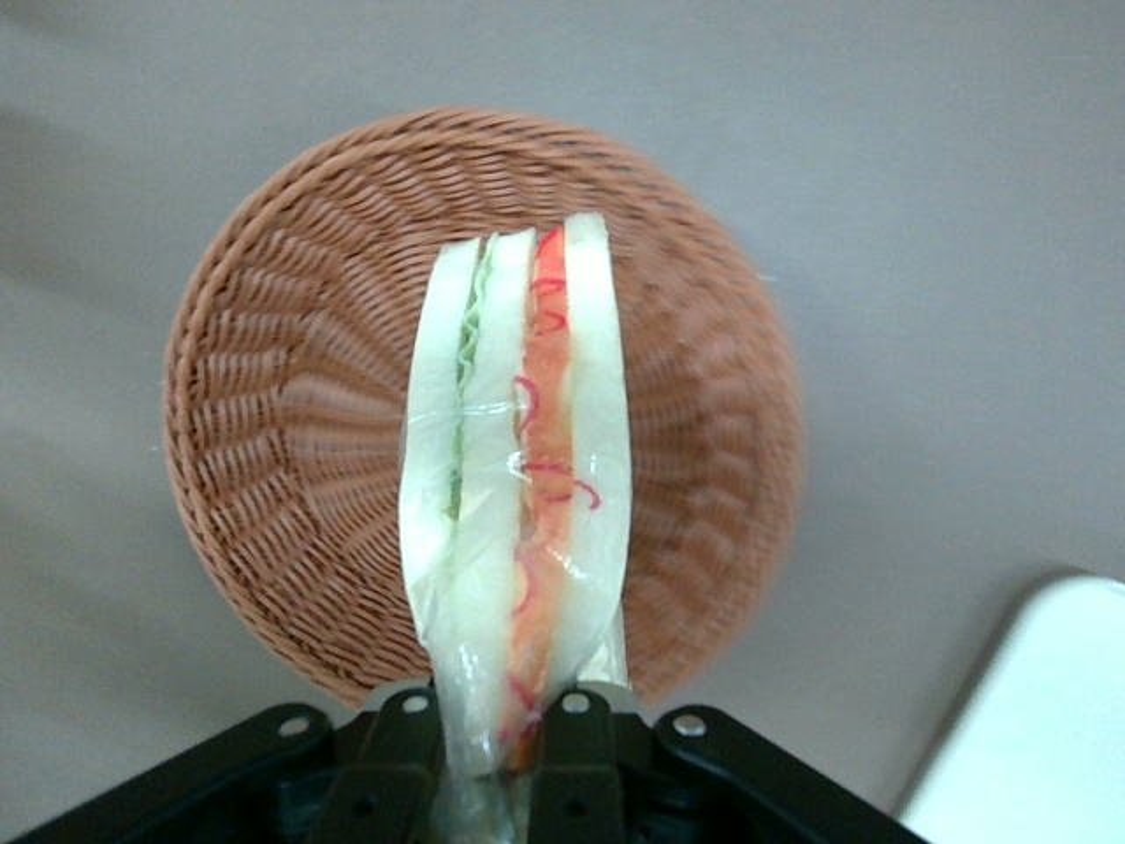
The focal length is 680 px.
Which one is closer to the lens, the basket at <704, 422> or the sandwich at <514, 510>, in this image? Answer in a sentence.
The nearer to the camera, of the basket at <704, 422> and the sandwich at <514, 510>, is the sandwich.
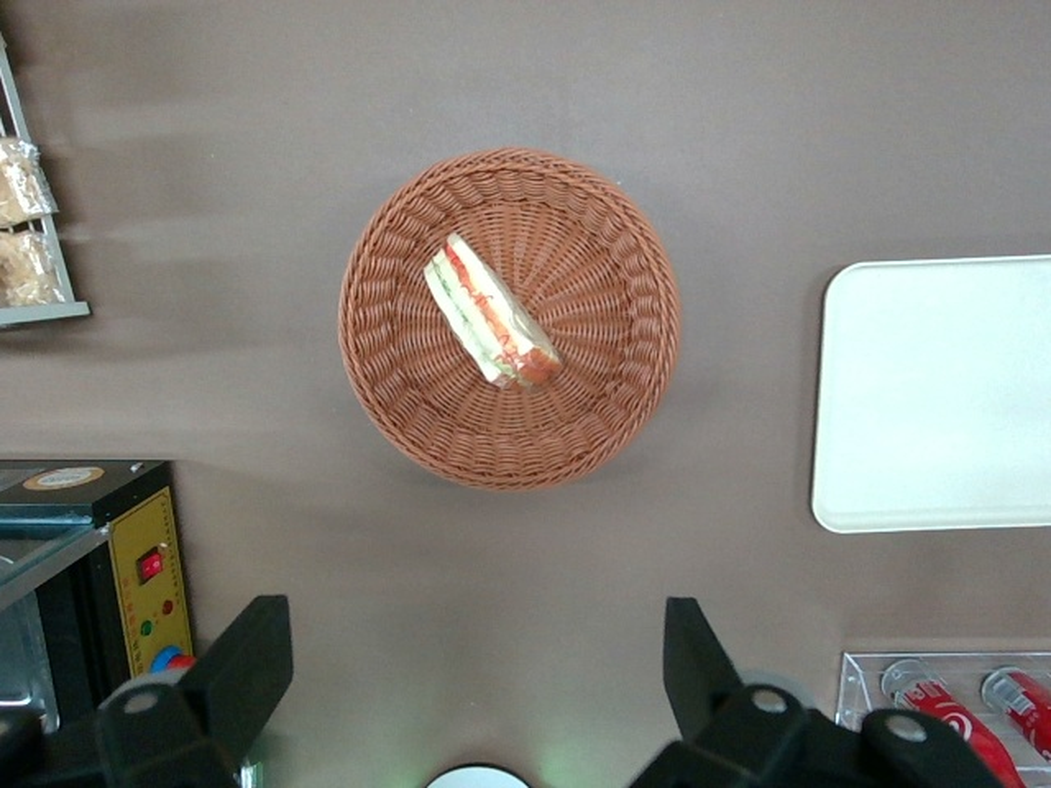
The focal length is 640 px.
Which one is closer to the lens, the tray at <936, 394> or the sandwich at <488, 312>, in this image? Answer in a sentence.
The nearer to the camera, of the tray at <936, 394> and the sandwich at <488, 312>, is the sandwich.
